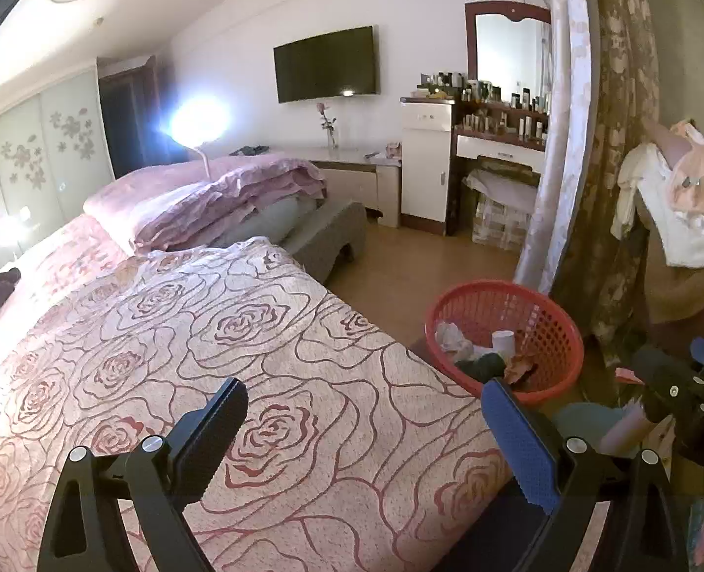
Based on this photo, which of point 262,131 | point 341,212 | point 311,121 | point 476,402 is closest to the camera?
point 476,402

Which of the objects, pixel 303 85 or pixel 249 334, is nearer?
pixel 249 334

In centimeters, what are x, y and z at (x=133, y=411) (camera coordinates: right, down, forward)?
(-19.4, 10.7, 19.9)

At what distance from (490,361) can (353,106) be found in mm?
2174

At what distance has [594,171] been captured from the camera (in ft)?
1.941

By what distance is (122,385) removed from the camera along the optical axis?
0.726 ft

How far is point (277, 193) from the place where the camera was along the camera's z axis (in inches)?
44.05

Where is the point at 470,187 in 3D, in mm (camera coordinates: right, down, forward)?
(685, -579, 1614)

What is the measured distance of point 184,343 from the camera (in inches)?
10.67

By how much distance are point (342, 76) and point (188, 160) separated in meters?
2.439

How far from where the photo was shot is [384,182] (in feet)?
5.595

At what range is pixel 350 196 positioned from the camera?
1.886 m

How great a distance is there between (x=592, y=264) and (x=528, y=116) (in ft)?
3.448

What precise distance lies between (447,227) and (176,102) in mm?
3676

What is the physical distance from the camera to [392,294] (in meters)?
1.307

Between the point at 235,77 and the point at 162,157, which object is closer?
the point at 235,77

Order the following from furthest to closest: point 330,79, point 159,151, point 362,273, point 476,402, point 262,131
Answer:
point 159,151 → point 262,131 → point 330,79 → point 362,273 → point 476,402

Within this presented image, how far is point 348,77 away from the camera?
1.787 meters

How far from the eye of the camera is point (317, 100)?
207.2 centimetres

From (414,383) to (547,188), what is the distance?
2.472ft

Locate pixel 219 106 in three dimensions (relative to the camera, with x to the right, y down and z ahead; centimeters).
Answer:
(-142.2, -192.3, 259.8)

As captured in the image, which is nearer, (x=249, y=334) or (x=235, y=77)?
(x=249, y=334)

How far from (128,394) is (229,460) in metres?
0.132
